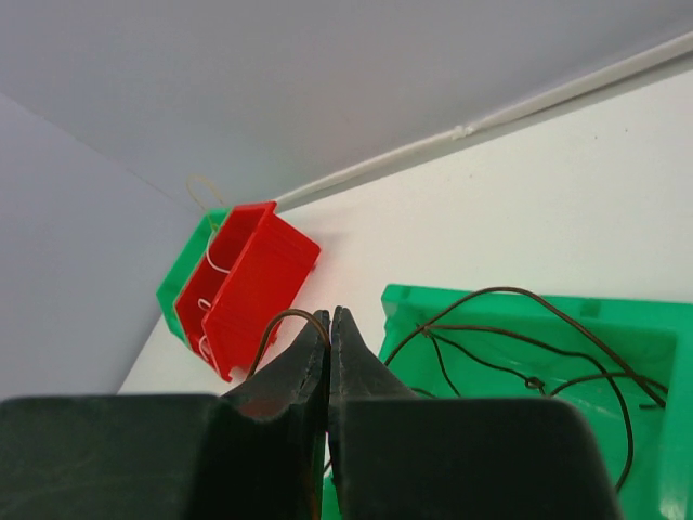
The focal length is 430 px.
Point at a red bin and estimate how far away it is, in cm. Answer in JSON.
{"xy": [224, 311], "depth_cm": 41.2}
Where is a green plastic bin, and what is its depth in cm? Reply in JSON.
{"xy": [169, 282], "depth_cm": 60.3}
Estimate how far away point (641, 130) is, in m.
0.26
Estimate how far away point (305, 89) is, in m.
0.46
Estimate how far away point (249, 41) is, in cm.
42.8
